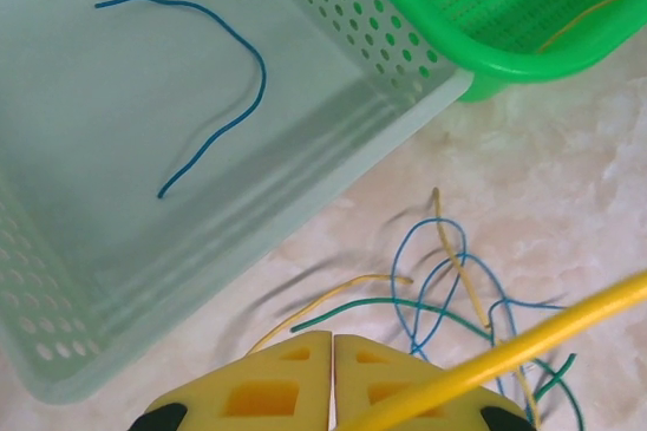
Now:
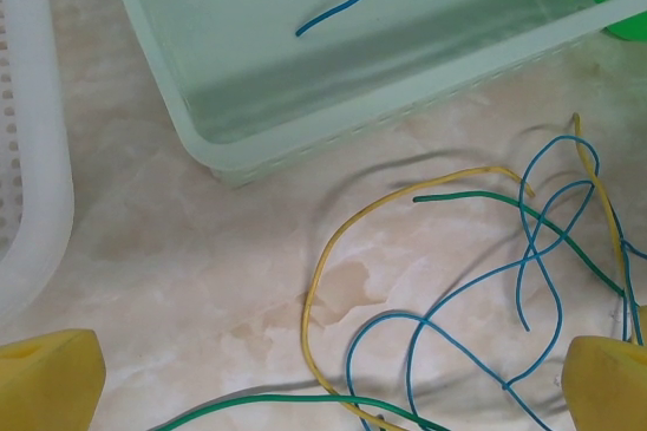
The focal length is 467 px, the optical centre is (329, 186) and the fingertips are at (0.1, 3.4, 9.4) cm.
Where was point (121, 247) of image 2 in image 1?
out of view
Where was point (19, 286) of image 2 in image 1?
out of view
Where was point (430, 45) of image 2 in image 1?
[283, 168]
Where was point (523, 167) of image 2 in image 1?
[391, 262]
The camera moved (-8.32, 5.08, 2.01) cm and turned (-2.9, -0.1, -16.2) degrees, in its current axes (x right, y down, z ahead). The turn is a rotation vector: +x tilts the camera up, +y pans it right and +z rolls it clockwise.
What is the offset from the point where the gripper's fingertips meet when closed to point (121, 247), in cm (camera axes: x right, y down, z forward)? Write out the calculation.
Match in image 1: out of view, so can't triangulate
Estimated depth ≈ 23.2 cm
Right of the camera ≈ -10.5 cm
Down from the camera ≈ 3.0 cm
From the fingertips = (right, down, depth) − fingertips = (-10.5, 3.0, 23.2) − (0.1, 3.4, 9.4) = (-10.6, -0.4, 13.8) cm
Between the fingers? no
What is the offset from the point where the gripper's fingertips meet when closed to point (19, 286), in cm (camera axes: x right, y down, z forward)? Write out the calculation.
Match in image 1: out of view, so can't triangulate
Estimated depth ≈ 12.6 cm
Right of the camera = (x − centre x) × depth ÷ focal length = (19 − 329) × 12.6 ÷ 467 = -8.4 cm
Down from the camera = (y − centre y) × depth ÷ focal length = (286 − 186) × 12.6 ÷ 467 = 2.7 cm
From the fingertips = (right, down, depth) − fingertips = (-8.4, 2.7, 12.6) − (0.1, 3.4, 9.4) = (-8.5, -0.7, 3.2) cm
Between the fingers? no
